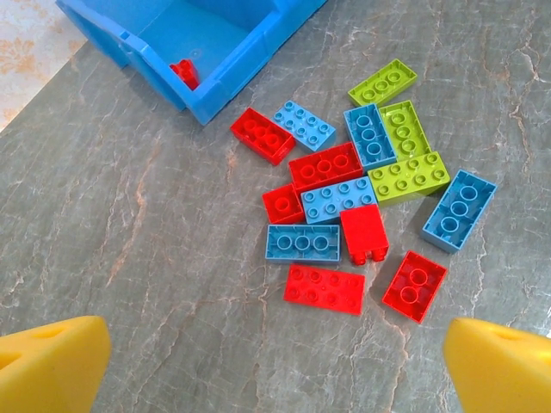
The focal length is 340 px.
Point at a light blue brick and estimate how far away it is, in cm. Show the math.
Pixel: (324, 202)
Opposite edges: (304, 210), (374, 192)
Apparent span = √((374 - 304)² + (210 - 192)²) = 72 px
True span ≈ 6.3 cm
Depth = focal length · true span / apparent span = 340 · 6.3 / 72 = 29.8 cm
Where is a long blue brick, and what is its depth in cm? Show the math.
Pixel: (466, 200)
Opposite edges: (437, 245), (479, 178)
Apparent span = √((479 - 437)² + (245 - 178)²) = 79 px
True span ≈ 6.6 cm
Depth = focal length · true span / apparent span = 340 · 6.6 / 79 = 28.4 cm
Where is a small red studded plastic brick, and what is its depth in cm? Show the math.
Pixel: (316, 287)
Opposite edges: (287, 281), (362, 295)
Apparent span = √((362 - 287)² + (295 - 281)²) = 76 px
True span ≈ 6.3 cm
Depth = focal length · true span / apparent span = 340 · 6.3 / 76 = 28.2 cm
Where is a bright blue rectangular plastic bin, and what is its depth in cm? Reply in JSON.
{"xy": [228, 38], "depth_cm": 43.7}
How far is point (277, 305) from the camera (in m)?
0.302
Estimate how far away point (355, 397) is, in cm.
26.3
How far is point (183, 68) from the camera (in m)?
0.408
